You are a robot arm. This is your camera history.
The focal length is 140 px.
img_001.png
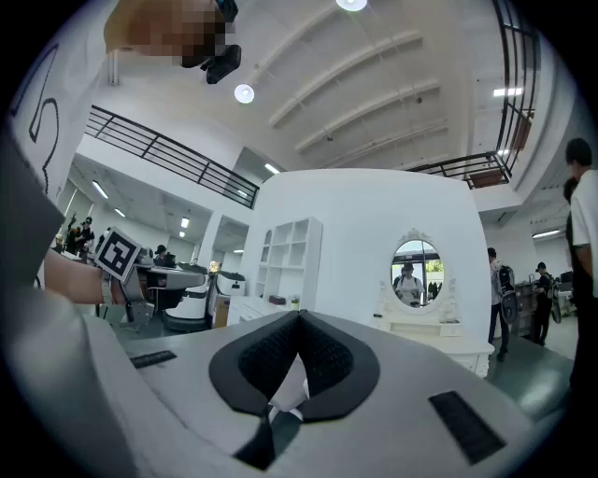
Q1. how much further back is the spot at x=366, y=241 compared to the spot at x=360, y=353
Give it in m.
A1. 1.33 m

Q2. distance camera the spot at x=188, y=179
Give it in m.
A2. 2.57 m

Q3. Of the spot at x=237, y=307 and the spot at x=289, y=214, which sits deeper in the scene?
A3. the spot at x=289, y=214

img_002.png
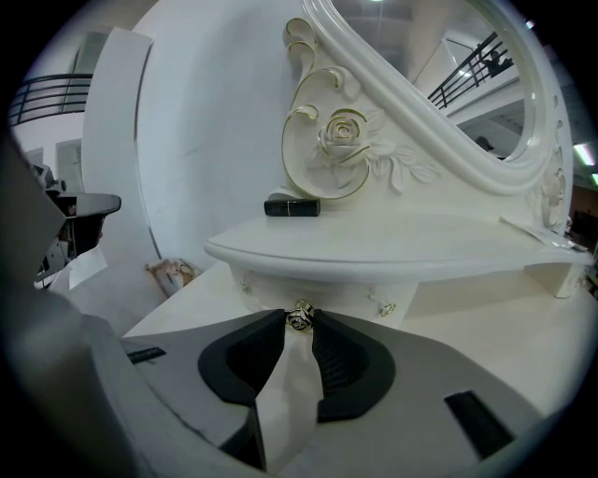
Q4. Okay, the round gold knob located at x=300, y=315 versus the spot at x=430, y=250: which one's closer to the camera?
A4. the spot at x=430, y=250

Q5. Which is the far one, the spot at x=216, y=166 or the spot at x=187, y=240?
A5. the spot at x=187, y=240

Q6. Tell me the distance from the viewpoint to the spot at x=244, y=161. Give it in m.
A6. 0.24 m

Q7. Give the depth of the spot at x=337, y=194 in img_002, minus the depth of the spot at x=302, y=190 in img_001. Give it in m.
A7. -2.28 m

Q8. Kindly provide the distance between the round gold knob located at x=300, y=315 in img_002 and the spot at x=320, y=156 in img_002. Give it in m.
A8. 0.18 m

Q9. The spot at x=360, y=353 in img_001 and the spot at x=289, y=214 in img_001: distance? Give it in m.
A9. 2.49 m

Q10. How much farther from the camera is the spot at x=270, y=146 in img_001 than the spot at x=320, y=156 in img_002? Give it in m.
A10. 4.48 m

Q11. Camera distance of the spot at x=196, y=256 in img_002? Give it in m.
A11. 0.39 m

